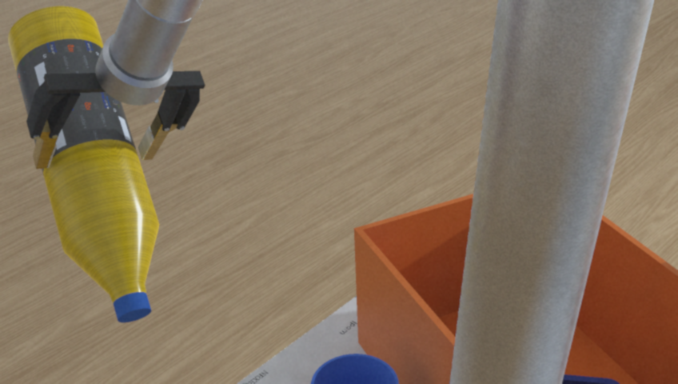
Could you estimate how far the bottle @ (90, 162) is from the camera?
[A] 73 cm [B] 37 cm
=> [A]
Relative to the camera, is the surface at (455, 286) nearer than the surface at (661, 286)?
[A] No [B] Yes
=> [A]
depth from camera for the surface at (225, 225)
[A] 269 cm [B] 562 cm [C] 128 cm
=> [A]
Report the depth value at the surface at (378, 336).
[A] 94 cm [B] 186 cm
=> [A]
